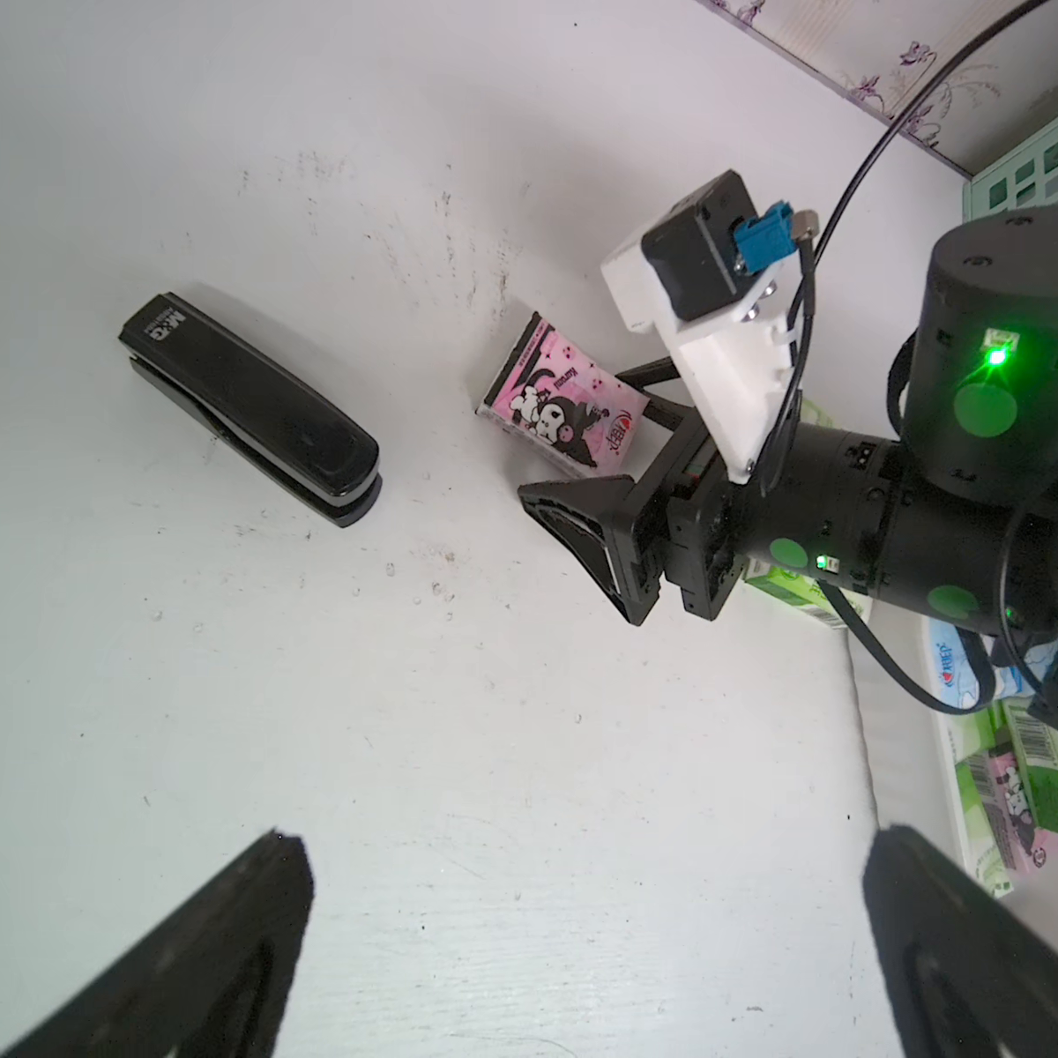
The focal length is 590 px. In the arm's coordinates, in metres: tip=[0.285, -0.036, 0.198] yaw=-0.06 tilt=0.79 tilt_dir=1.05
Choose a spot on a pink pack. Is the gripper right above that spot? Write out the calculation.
Pink pack: pixel (558, 402)
Spot straight below the gripper: (415, 731)
Gap right in the image ≈ 0.058 m
Gap up in the image ≈ 0.150 m
Image right, in the arm's axes = (cos(yaw), sin(yaw)) = (cos(-0.06), sin(-0.06)) = (0.998, -0.060)
Image up, in the arm's axes = (-sin(yaw), cos(yaw)) = (0.060, 0.998)
Move = gap right * image right + gap up * image up = 0.058 * (0.998, -0.060) + 0.150 * (0.060, 0.998) = (0.067, 0.146) m
Target = tip + move = (0.285, -0.036) + (0.067, 0.146) = (0.352, 0.110) m
Distance to move = sqrt(0.067^2 + 0.146^2) = 0.161 m
Lined up (within 0.02 m)? 0.161 >= 0.02, so no
